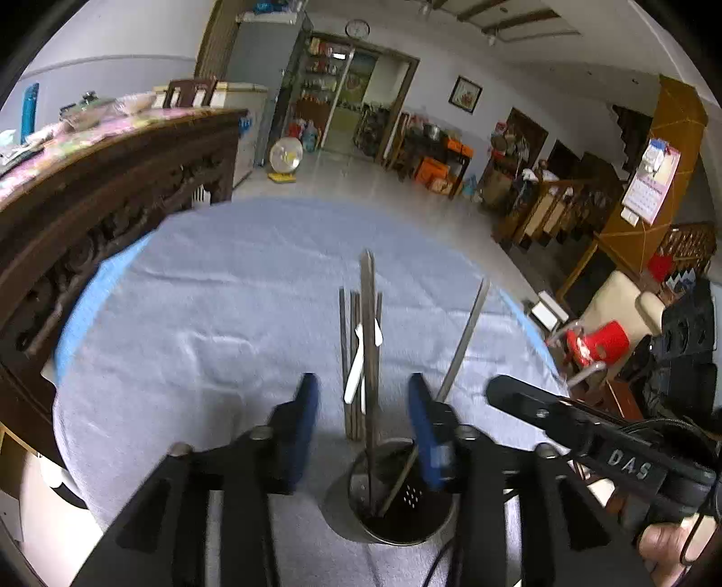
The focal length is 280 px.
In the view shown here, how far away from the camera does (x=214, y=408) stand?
26.0cm

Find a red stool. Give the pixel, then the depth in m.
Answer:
(596, 343), 1.296 m

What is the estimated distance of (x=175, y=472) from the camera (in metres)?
0.06

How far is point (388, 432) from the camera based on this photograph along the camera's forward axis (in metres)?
0.31

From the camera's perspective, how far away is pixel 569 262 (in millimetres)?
2568

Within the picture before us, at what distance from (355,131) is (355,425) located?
16.906 feet

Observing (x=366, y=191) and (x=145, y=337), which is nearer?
(x=145, y=337)

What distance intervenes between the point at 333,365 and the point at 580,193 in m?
3.87

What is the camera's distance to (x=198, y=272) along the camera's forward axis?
0.40 meters

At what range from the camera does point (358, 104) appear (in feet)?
12.64

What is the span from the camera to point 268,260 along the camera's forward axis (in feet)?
1.56

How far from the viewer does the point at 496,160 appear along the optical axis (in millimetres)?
4122

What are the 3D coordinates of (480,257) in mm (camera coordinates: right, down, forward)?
(1291, -564, 2786)

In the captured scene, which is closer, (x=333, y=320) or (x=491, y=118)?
(x=333, y=320)

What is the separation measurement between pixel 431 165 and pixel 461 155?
563 millimetres

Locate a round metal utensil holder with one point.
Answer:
[397, 510]

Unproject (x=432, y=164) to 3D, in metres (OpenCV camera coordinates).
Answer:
(1.188, -2.420, 4.082)

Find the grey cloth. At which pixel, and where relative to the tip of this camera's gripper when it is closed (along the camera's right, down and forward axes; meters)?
(217, 316), offset (-0.202, -0.025, 0.221)

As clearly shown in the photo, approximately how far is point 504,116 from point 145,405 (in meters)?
5.64

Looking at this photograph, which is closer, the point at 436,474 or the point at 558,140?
the point at 436,474
